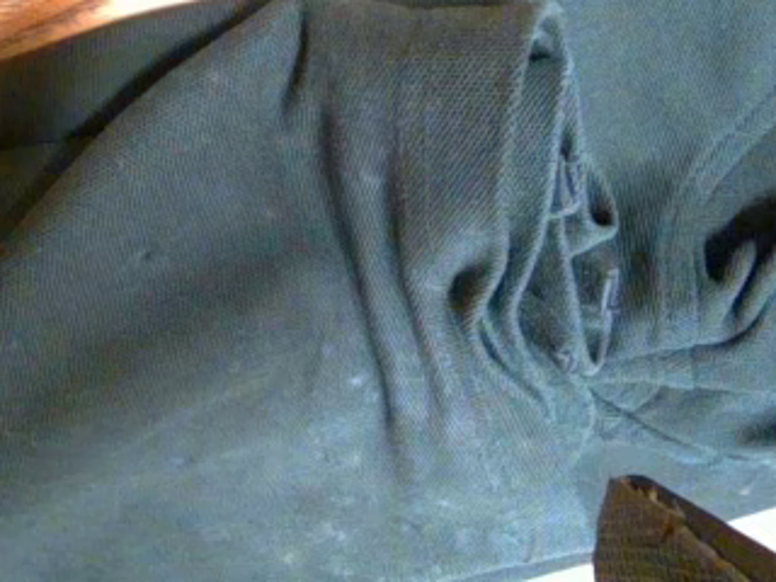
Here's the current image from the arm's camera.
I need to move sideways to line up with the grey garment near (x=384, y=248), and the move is 2.4 cm to the right.
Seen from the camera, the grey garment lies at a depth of 16.2 cm.
